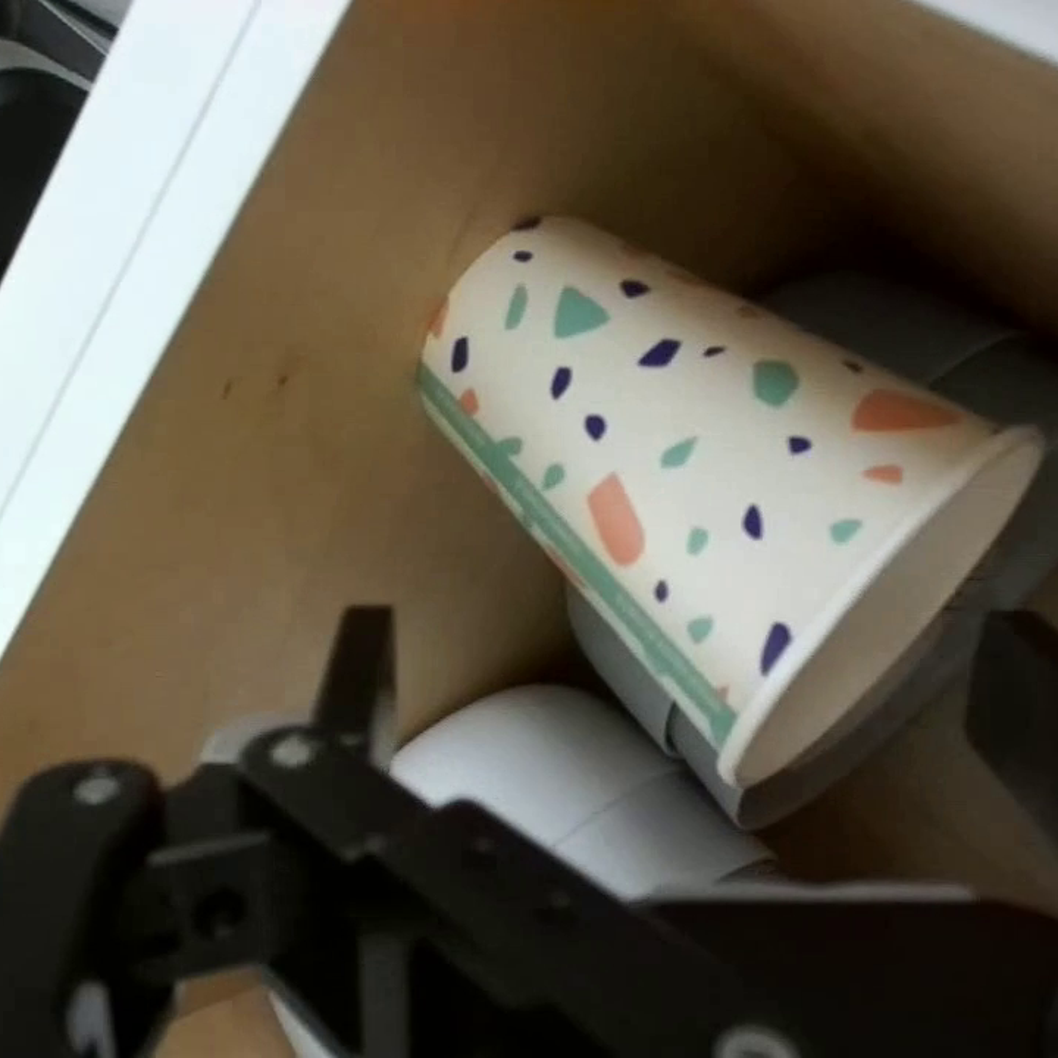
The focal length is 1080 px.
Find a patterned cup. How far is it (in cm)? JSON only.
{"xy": [763, 497], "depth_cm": 18.8}
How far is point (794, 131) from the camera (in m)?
0.266
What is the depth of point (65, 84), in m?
0.376
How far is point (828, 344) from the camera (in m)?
0.212
